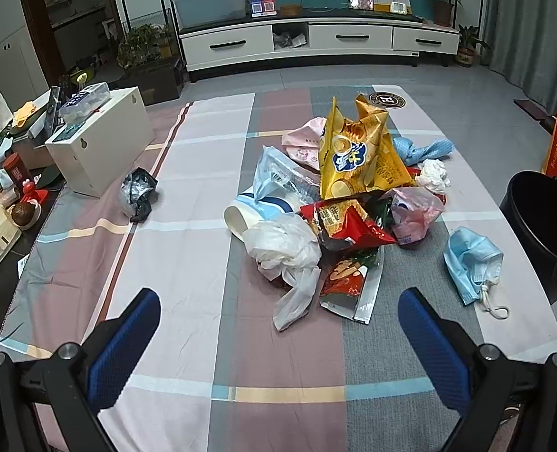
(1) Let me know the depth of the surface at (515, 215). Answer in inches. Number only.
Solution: 12.7
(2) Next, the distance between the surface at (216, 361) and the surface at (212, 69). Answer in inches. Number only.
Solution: 77.8
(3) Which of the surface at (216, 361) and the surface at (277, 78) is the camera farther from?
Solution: surface at (277, 78)
